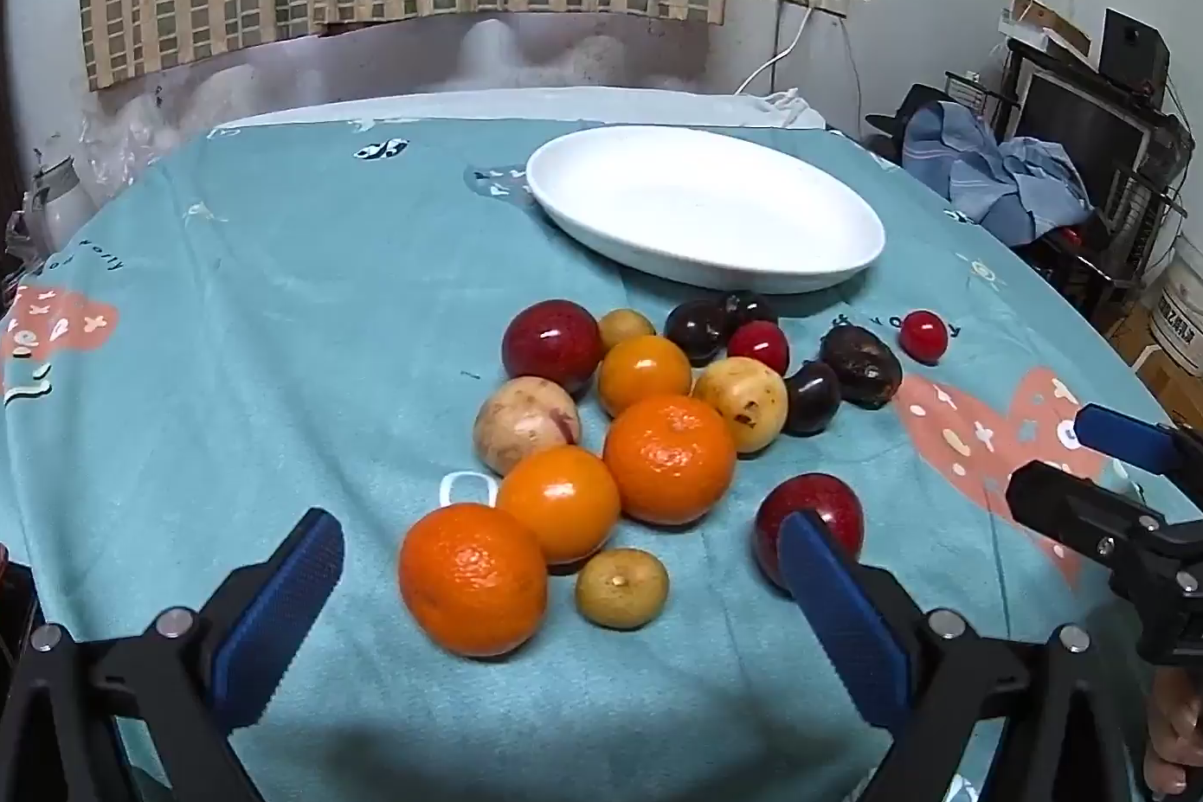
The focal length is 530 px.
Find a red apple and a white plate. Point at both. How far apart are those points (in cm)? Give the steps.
Red apple: at (551, 338), depth ≈ 20.7 cm
White plate: at (686, 206), depth ≈ 37.7 cm
Gap across the image ≈ 14.4 cm
Depth gap = 37.7 − 20.7 = 17.0 cm
Distance = √(gap across the image² + depth gap²) = √(14.4² + 17.0²) = 22.3 cm
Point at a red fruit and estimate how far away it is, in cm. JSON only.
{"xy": [763, 343], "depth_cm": 22.1}
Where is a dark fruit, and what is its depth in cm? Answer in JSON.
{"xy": [864, 362], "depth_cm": 22.1}
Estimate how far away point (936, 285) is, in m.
0.30
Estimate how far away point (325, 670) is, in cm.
12.9
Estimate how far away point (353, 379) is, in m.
0.23
